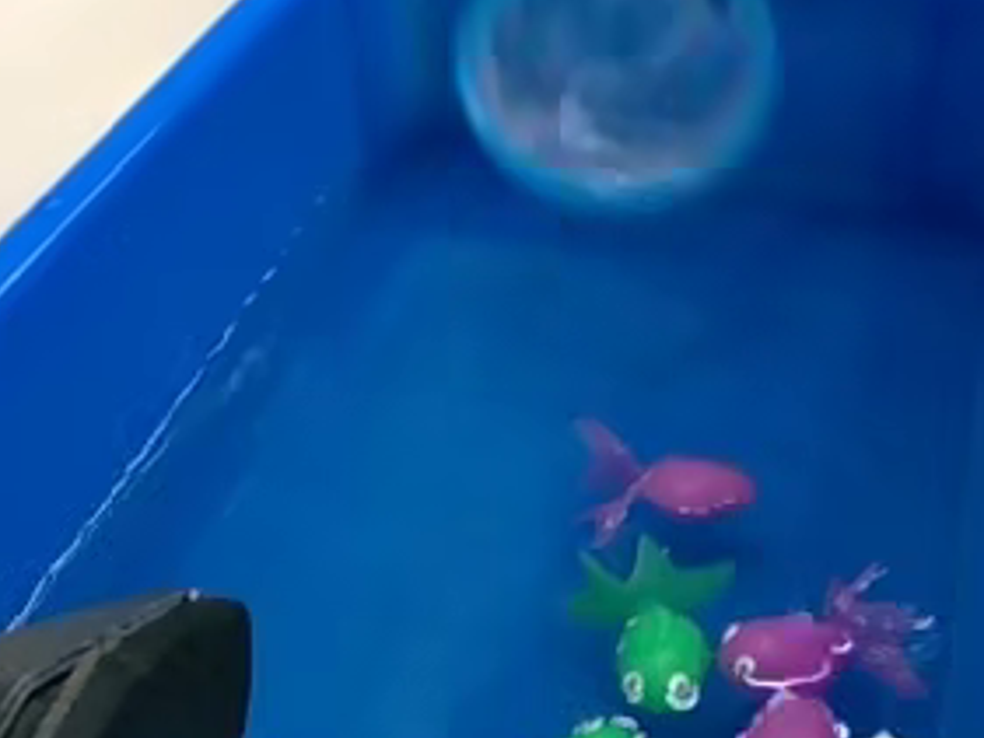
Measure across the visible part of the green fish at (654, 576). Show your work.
Real size ≈ 2.7 cm
Edges: (582, 587), (728, 566)
Size in pixels = √((728 − 582)² + (587 − 566)²) = 148 px
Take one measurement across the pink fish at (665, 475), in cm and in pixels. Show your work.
Real size ≈ 3.1 cm
Edges: (590, 482), (740, 470)
Size in pixels = √((740 − 590)² + (482 − 470)²) = 150 px
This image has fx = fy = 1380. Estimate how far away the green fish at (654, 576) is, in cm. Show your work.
Distance from the camera = focal length × real size / size in pixels = 1380 × 2.7 / 148 = 25.2 cm
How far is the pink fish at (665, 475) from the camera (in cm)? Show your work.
Distance from the camera = focal length × real size / size in pixels = 1380 × 3.1 / 150 = 28.5 cm
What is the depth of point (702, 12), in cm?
33.0
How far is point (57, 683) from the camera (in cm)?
7.3
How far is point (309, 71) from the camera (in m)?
0.316
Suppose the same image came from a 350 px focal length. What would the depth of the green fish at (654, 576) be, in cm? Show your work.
Distance from the camera = focal length × real size / size in pixels = 350 × 2.7 / 148 = 6.4 cm
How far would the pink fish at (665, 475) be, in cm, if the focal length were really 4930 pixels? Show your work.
Distance from the camera = focal length × real size / size in pixels = 4930 × 3.1 / 150 = 101.9 cm
